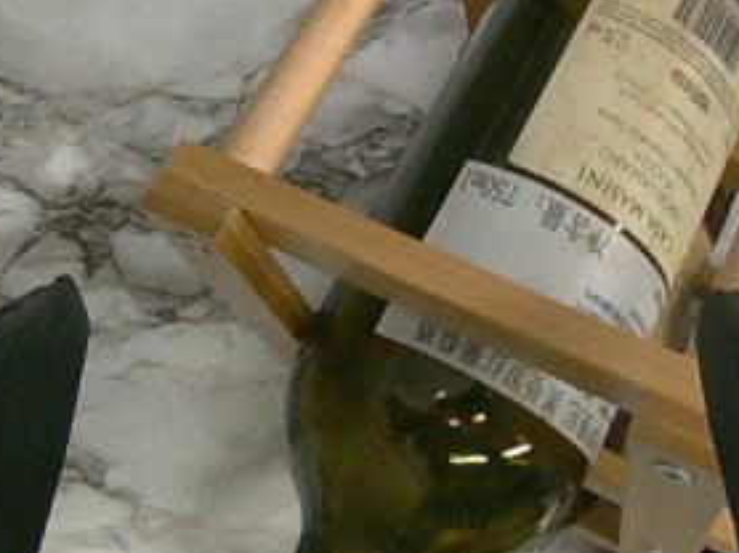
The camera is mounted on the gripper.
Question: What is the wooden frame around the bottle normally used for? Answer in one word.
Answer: Storage

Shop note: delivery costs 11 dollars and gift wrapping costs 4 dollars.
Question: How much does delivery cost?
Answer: 11 dollars

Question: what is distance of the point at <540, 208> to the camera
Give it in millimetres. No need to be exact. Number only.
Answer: 226

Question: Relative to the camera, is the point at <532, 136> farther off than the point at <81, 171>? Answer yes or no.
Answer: no

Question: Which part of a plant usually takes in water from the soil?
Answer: The roots

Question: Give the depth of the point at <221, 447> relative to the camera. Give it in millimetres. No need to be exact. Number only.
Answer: 388

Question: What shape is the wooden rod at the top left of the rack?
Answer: Long and cylindrical

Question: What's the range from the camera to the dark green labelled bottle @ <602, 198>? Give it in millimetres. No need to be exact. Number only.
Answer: 229

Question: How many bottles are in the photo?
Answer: One

